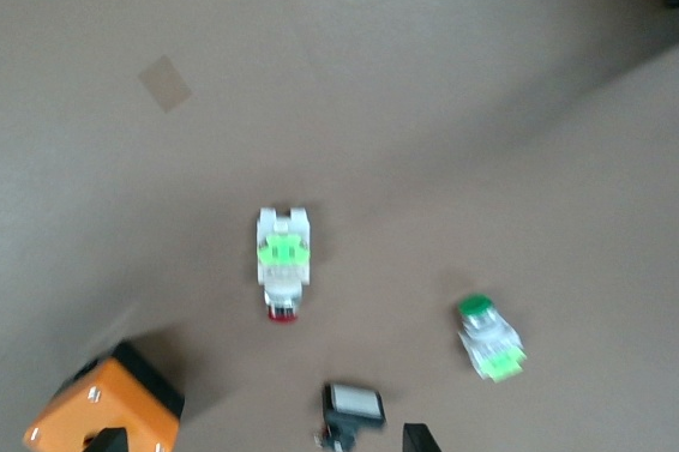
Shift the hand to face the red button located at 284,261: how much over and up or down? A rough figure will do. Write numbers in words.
Right by zero centimetres / up by five centimetres.
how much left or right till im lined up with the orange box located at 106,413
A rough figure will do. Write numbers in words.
Left by twelve centimetres.
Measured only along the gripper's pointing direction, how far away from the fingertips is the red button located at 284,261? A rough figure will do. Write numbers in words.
Seventeen centimetres.
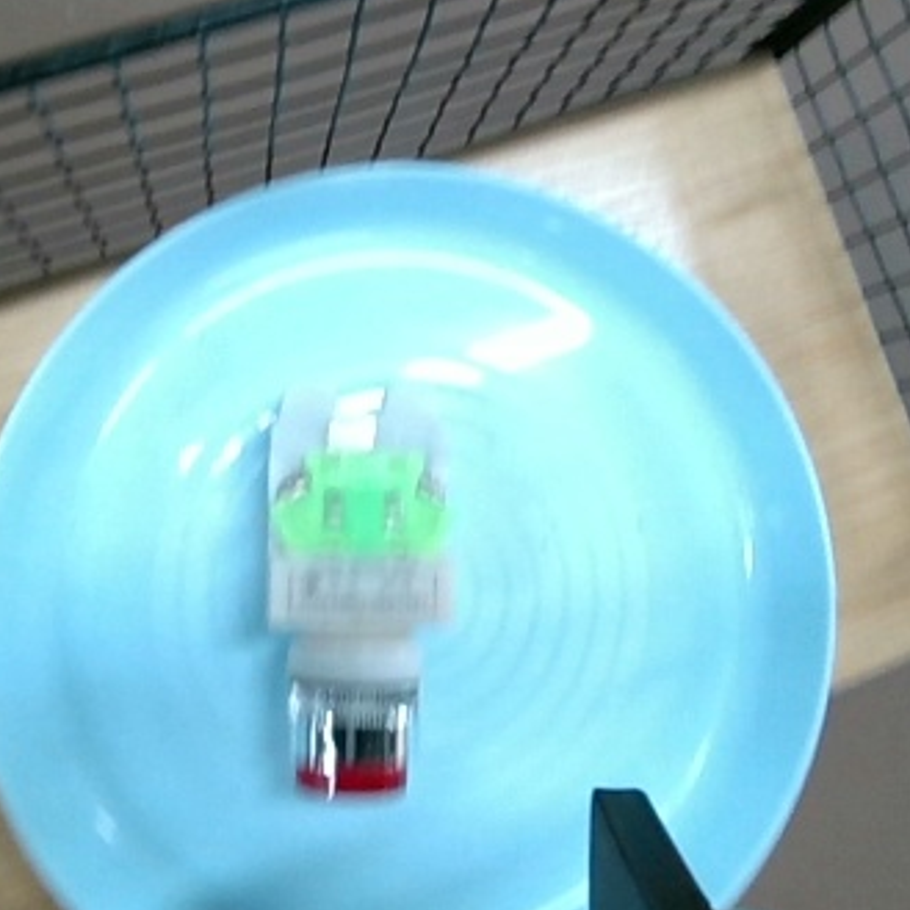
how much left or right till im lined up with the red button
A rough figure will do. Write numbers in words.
Right by one centimetre.
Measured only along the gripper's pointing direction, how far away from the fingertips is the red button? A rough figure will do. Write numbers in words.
Five centimetres.
